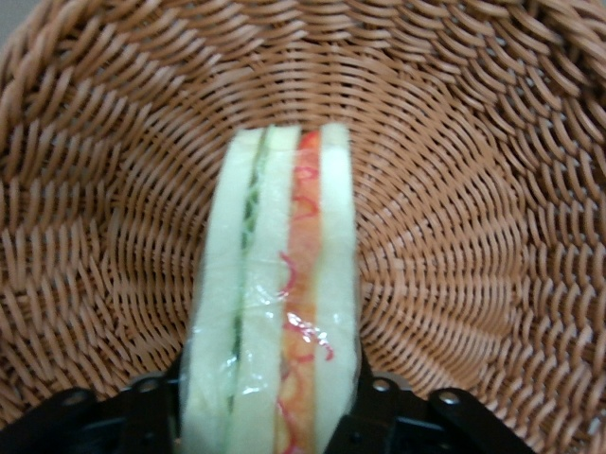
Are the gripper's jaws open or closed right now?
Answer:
Open, with the jaws apart
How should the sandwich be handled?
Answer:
Hold it gently by its sides so the soft bread and filling don't get squashed.
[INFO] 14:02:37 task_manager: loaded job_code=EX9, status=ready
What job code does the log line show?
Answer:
The job code in the log line is EX9.
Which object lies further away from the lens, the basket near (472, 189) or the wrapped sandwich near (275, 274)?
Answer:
the basket
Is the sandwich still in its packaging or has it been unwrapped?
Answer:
Still in its packaging
